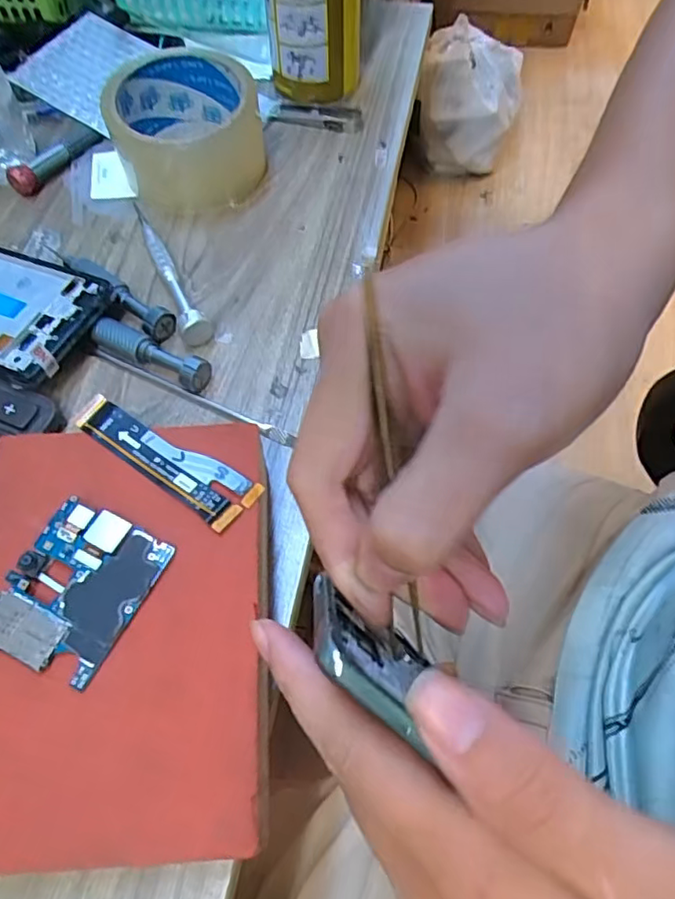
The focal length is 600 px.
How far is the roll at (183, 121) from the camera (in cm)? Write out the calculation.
Opposite edges: (105, 125), (262, 126)
Physical size parallel to the image plane ≈ 10.2 cm
Apparent size = √((262 - 105)² + (126 - 125)²) = 157 px
Depth = focal length × physical size / apparent size = 600 × 10.2 / 157 = 39.0 cm
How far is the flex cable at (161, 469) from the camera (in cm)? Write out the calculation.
Opposite edges: (80, 412), (248, 509)
Physical size parallel to the image plane ≈ 8.3 cm
Apparent size = √((248 - 80)² + (509 - 412)²) = 194 px
Depth = focal length × physical size / apparent size = 600 × 8.3 / 194 = 25.7 cm
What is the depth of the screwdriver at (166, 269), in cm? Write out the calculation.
Opposite edges: (135, 202), (192, 348)
Physical size parallel to the image plane ≈ 9.4 cm
Apparent size = √((192 - 135)² + (348 - 202)²) = 157 px
Depth = focal length × physical size / apparent size = 600 × 9.4 / 157 = 35.9 cm
